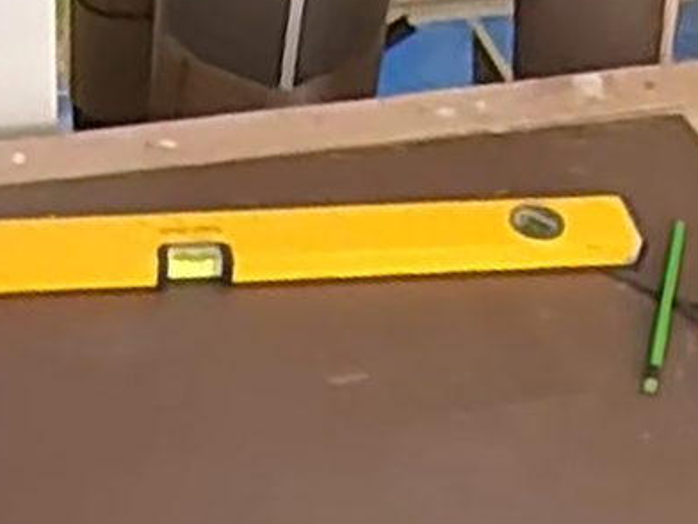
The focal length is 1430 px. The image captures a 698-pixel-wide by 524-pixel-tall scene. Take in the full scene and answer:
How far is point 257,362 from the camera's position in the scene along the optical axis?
2.932ft

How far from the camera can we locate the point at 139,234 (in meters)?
0.939

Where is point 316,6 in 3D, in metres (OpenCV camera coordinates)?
(-0.036, -0.255, 1.471)

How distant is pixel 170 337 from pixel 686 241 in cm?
36.7

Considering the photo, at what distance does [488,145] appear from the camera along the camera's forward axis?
1.098m

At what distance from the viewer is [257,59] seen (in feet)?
4.924

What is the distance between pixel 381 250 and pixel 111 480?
0.266 metres

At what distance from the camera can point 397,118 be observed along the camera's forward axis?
1.103 meters

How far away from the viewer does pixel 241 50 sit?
1.498 meters

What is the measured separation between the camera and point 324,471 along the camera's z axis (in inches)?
33.07

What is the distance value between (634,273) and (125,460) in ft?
1.238

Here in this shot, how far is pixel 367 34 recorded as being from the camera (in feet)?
5.203

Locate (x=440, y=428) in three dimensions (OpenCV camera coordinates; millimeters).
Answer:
(55, 102, 882)

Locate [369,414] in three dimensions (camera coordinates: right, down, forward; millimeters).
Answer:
(12, 93, 880)

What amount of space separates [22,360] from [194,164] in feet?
0.811

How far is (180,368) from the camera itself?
0.879 metres
